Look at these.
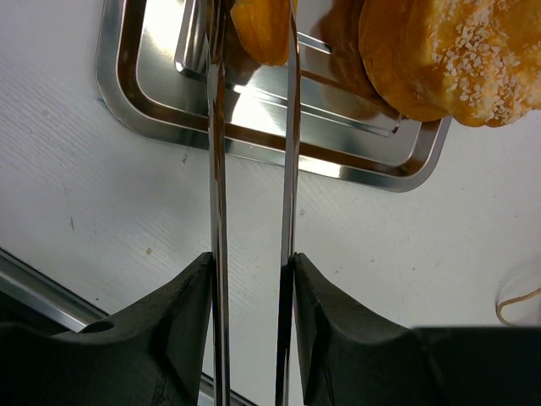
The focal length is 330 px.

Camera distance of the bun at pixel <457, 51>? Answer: Around 17.3 cm.
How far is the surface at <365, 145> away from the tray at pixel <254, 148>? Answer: Close to 9.2 cm.
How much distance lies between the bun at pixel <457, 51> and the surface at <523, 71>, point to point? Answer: Around 4.1 cm, point to point.
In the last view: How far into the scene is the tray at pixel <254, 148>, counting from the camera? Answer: 22.5 cm.
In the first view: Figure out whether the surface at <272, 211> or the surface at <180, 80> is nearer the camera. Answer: The surface at <180, 80> is closer.
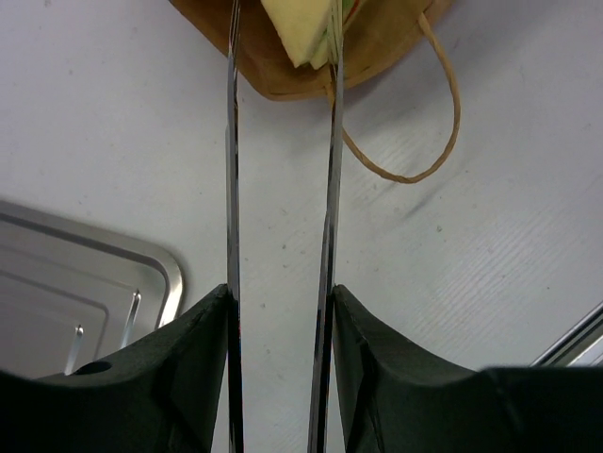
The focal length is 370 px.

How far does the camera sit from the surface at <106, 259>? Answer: Looks like 32.3 cm.
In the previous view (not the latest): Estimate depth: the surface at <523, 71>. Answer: That's 18.0 cm.
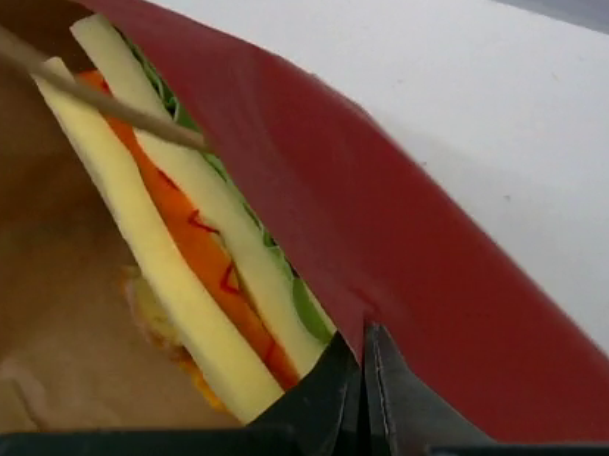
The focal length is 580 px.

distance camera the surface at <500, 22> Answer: It's roughly 52.2 cm from the lens.
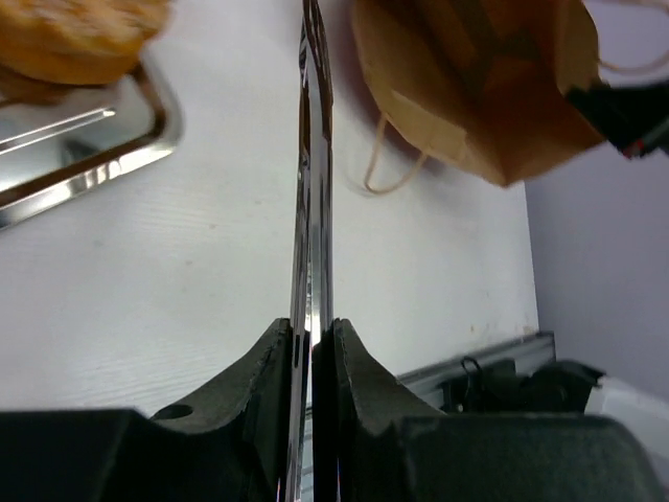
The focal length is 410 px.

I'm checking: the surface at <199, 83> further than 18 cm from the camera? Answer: yes
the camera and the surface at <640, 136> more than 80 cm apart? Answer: no
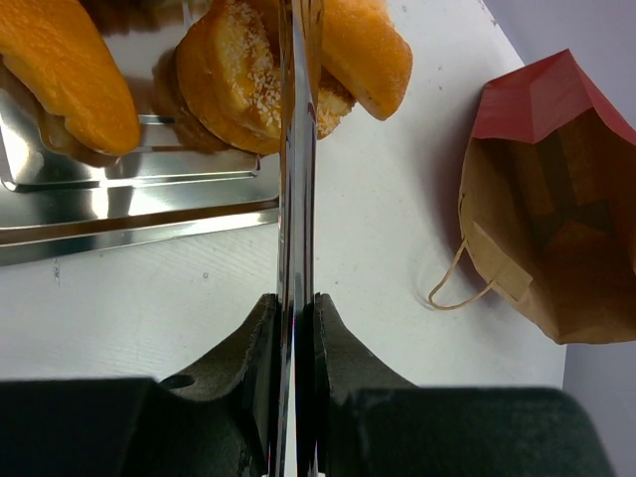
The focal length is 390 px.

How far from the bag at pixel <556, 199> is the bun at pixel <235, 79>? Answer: It comes to 59.5 cm.
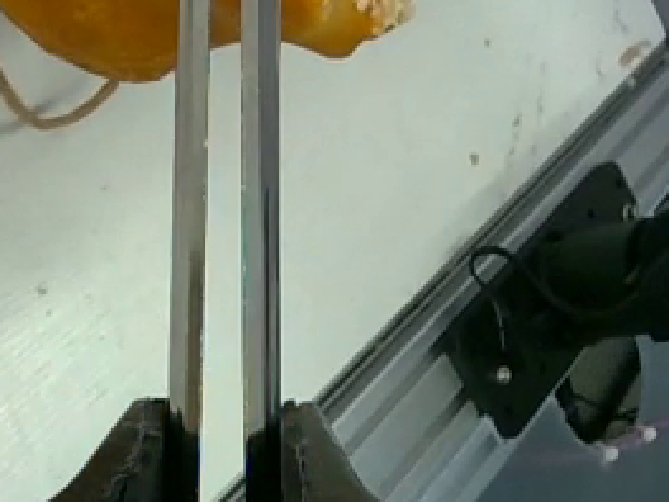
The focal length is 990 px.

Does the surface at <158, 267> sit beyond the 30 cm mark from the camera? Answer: yes
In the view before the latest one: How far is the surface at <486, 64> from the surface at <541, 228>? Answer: 29.0 cm or so.
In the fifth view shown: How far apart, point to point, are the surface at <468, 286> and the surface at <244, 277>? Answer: Just about 34.0 cm.
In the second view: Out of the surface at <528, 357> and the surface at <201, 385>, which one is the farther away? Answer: the surface at <528, 357>
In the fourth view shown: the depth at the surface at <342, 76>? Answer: Roughly 45.6 cm from the viewpoint.
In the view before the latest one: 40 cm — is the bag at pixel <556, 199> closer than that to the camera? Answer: no
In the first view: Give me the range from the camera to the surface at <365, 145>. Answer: The camera is 25.8 cm from the surface at <365, 145>.
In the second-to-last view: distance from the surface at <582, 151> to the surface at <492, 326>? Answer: roughly 30.3 cm
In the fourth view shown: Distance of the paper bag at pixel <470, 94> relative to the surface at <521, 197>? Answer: It comes to 23.5 cm.
